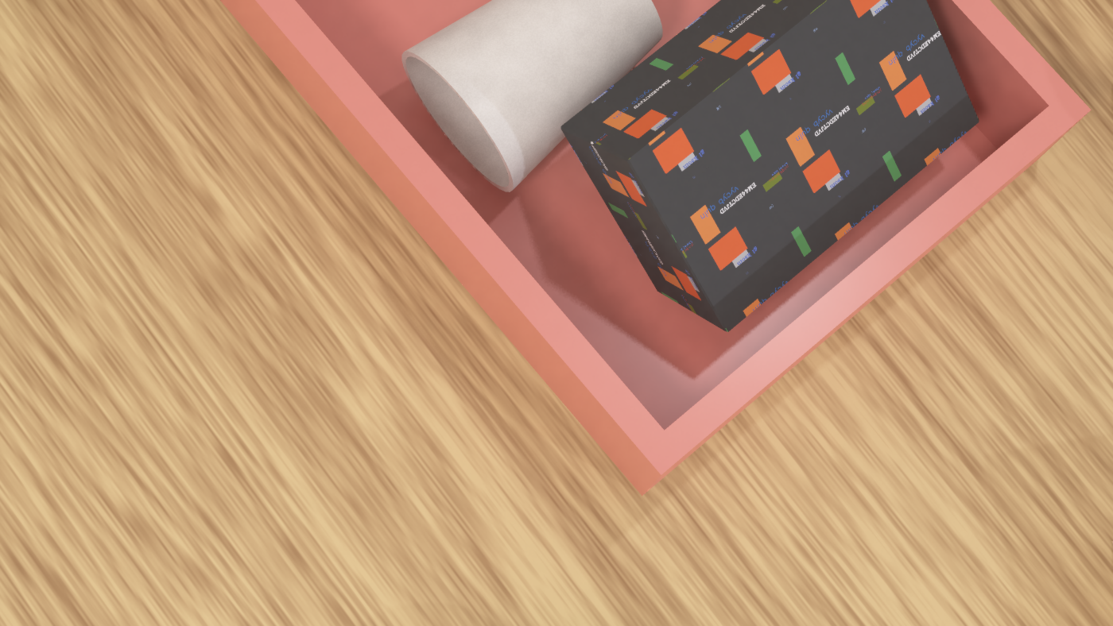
What depth does the camera see the box at x=767, y=140 at? (in metres)

0.791 meters

What is the Euclidean distance between the spot at x=636, y=241 and the cup at x=525, y=75? (in metres)

0.093 meters

Is the cup at x=525, y=75 less than 2 meters out from the lens?

yes

How far is the spot at x=36, y=166 from where the picture was taken? (in metres)

0.863 meters

What is the true 3D distance from the spot at x=36, y=166 to the box at x=767, y=140? (in metres)

0.347 meters

If you stretched a string from the spot at x=692, y=137 straight to the spot at x=51, y=250, how long would it be? (in metres)

0.310 meters

Let me know the depth of the spot at x=692, y=137. (in metres)

0.772 meters

